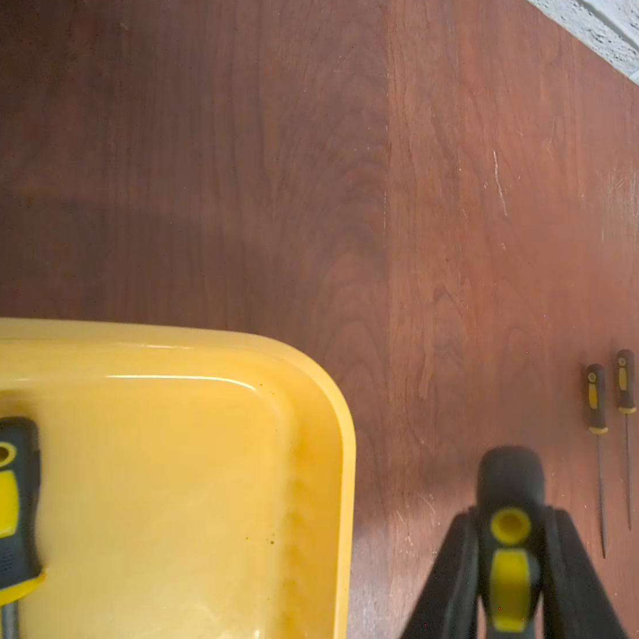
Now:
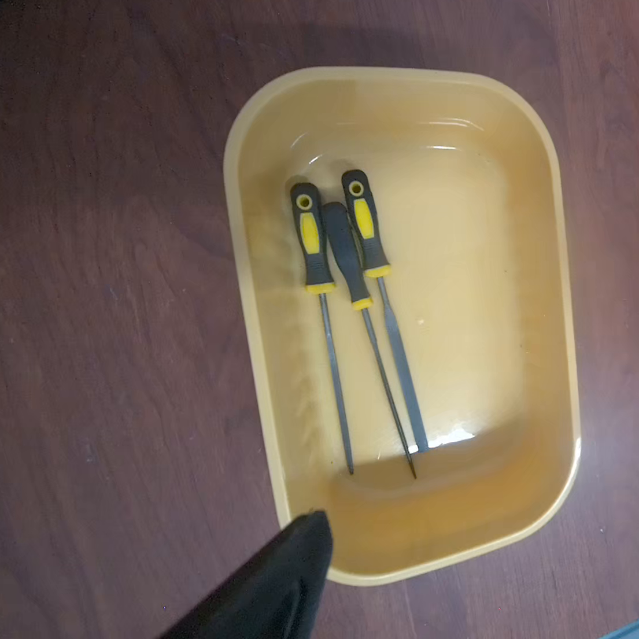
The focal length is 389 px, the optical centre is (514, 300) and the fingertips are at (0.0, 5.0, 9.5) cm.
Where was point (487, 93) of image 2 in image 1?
[269, 354]
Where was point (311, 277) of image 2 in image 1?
out of view
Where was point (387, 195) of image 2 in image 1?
[89, 443]
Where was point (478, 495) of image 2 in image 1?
out of view
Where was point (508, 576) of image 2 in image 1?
out of view
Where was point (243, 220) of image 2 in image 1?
out of view
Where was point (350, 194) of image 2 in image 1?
out of view
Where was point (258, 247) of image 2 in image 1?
out of view
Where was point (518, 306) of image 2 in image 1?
[281, 594]
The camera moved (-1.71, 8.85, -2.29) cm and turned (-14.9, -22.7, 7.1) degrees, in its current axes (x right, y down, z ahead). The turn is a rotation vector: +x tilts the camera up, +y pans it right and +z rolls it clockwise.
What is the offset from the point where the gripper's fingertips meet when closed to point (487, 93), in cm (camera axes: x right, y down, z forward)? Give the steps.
Same point in image 1: (269, 354)
Lens distortion: small, but non-square pixels can throw off triangulation
Depth ≈ 21.3 cm
Right of the camera ≈ -1.5 cm
Down from the camera ≈ -10.6 cm
From the fingertips = (right, down, depth) - fingertips = (-1.5, -10.6, 21.3) - (0.0, 5.0, 9.5) = (-1.5, -15.6, 11.8) cm
Between the fingers? no
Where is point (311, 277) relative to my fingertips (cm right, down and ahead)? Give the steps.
Same point in image 1: out of view, so can't triangulate
Depth ≈ 23.5 cm
Right of the camera = (x - centre x) · depth / focal length = (311 - 514) · 23.5 / 389 = -12.3 cm
Down from the camera = (y - centre y) · depth / focal length = (277 - 300) · 23.5 / 389 = -1.4 cm
From the fingertips = (right, down, depth) - fingertips = (-12.3, -1.4, 23.5) - (0.0, 5.0, 9.5) = (-12.3, -6.4, 14.0) cm
Between the fingers? no
